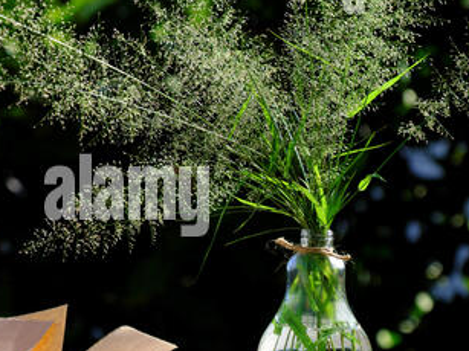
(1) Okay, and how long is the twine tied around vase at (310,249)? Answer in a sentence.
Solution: The longest side of the twine tied around vase at (310,249) is approximately 2.4 inches.
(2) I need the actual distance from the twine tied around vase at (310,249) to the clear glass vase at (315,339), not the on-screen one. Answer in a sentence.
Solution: The segment joining the twine tied around vase at (310,249) and the clear glass vase at (315,339) has a length of 2.7 inches.
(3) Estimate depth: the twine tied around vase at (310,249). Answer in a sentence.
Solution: The range from the camera to the twine tied around vase at (310,249) is 36.2 inches.
